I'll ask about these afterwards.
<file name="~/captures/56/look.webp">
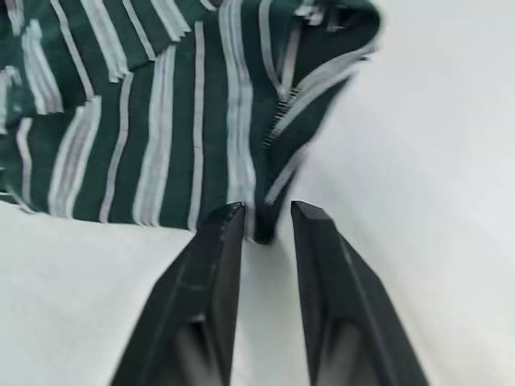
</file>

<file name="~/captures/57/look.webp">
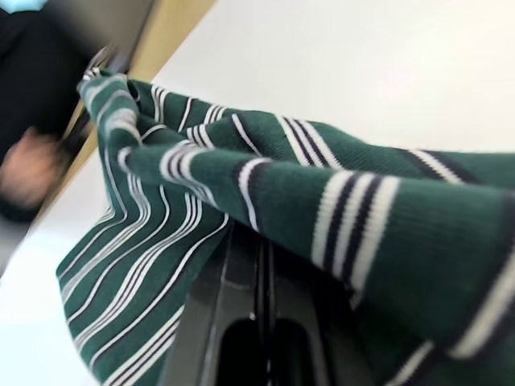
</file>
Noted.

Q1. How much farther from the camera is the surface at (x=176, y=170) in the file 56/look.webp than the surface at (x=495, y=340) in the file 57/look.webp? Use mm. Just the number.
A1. 76

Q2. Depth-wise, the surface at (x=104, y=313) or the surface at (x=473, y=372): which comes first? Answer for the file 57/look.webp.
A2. surface at (x=473, y=372)

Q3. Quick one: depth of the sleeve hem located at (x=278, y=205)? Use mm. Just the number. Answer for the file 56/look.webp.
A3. 109

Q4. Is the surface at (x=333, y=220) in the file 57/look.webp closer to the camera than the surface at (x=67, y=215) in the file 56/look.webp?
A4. yes

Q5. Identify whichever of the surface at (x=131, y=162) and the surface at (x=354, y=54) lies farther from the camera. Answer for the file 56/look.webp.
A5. surface at (x=131, y=162)

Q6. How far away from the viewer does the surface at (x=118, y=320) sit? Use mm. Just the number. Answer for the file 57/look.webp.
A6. 102

